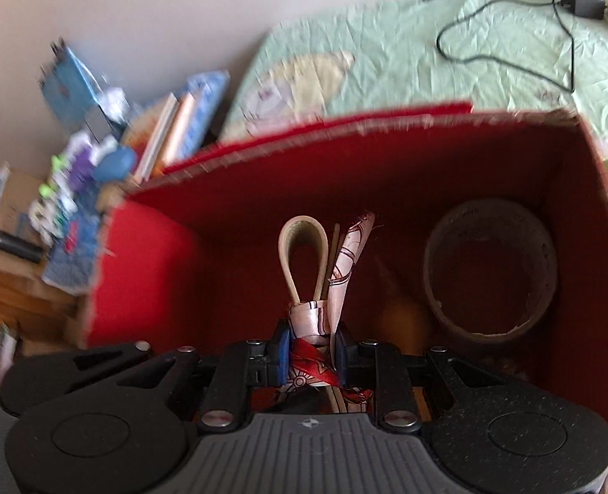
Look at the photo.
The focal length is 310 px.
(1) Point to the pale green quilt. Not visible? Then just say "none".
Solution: <395, 64>
